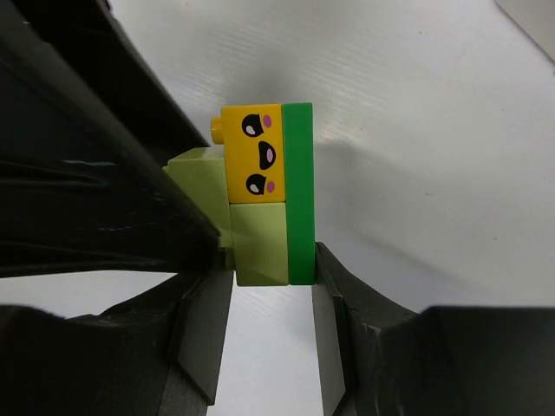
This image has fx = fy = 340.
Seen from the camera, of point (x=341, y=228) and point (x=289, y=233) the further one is point (x=341, y=228).
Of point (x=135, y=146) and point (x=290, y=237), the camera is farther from point (x=290, y=237).
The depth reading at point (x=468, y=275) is 20.4 cm.
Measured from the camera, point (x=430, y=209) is 20.6 cm away.
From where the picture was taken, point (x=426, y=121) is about 20.3 cm away.
